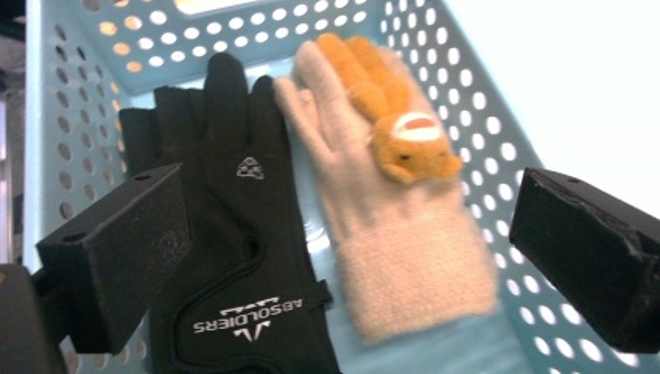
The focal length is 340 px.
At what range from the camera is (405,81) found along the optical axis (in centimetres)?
19.9

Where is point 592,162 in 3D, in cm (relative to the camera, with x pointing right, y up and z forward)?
(18.6, 1.7, 23.8)

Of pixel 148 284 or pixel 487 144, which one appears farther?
pixel 487 144

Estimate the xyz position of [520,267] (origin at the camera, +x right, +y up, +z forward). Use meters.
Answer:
(0.097, -0.041, 0.171)

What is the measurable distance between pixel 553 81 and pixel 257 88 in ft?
0.745

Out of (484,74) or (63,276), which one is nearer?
(63,276)

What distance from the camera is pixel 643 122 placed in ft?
0.830

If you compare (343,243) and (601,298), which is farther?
(343,243)

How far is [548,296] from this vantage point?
6.23 inches

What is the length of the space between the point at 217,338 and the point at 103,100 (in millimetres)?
159

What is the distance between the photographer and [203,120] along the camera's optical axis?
19.9cm

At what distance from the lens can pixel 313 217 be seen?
8.26 inches

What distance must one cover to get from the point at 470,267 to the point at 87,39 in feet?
0.835

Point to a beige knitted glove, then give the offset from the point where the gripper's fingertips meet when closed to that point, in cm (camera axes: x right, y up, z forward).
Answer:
[389,242], offset (2.6, -3.3, 6.4)

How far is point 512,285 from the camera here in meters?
0.180

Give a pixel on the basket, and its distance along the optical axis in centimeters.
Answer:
(498, 148), 16.5 centimeters

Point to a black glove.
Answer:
(234,234)

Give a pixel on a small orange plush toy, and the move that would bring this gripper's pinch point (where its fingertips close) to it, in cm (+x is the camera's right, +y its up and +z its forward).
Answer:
(397,125), offset (2.9, 2.6, 6.1)

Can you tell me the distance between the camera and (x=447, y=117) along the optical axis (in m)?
0.199

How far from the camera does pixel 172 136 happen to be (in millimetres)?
192

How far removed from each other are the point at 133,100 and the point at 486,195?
243mm
